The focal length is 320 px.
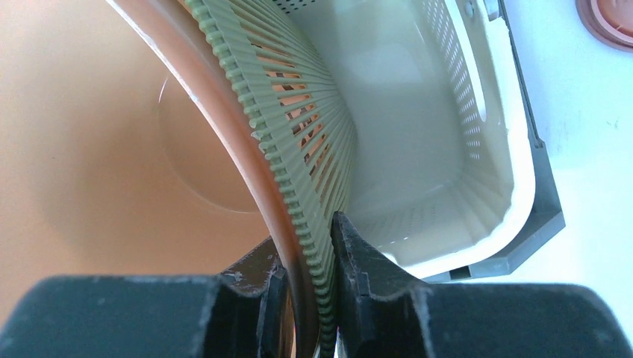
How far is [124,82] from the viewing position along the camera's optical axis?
19.9cm

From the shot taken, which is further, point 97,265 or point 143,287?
point 97,265

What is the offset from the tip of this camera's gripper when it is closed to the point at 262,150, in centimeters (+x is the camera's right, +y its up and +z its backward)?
(-1.3, 2.4, 6.8)

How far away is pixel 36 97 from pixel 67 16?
4.7 centimetres

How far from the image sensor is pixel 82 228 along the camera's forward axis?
0.19m

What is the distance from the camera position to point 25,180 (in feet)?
0.59

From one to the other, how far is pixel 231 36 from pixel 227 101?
1.9cm

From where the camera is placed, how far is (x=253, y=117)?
81 mm

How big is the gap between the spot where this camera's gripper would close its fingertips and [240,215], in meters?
0.08

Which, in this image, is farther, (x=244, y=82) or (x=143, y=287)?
(x=244, y=82)

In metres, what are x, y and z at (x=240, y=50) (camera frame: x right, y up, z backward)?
(-0.021, 0.034, -0.085)

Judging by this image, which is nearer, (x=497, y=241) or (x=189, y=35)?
(x=189, y=35)

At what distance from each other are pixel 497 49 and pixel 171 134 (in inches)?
8.10

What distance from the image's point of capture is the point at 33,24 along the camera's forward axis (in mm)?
162

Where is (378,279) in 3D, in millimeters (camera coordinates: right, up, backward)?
(14, -23, -73)

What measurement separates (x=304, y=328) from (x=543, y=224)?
224 millimetres

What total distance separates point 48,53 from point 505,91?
0.804ft

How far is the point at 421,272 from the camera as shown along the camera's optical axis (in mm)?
200

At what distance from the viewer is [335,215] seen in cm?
12.8

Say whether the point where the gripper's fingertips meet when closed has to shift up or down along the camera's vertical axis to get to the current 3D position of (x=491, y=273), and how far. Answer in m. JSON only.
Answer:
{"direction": "down", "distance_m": 0.045}

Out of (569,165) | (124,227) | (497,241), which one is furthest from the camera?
(569,165)

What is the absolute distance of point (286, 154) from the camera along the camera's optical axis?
3.47 inches

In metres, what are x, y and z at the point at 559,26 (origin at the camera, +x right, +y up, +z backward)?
(0.236, 0.150, -0.313)

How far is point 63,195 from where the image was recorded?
0.19 meters

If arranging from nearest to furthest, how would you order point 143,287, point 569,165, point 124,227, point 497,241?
point 143,287, point 497,241, point 124,227, point 569,165

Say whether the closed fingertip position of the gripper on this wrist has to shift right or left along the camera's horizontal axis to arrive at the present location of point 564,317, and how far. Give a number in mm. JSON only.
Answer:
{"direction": "right", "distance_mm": 26}
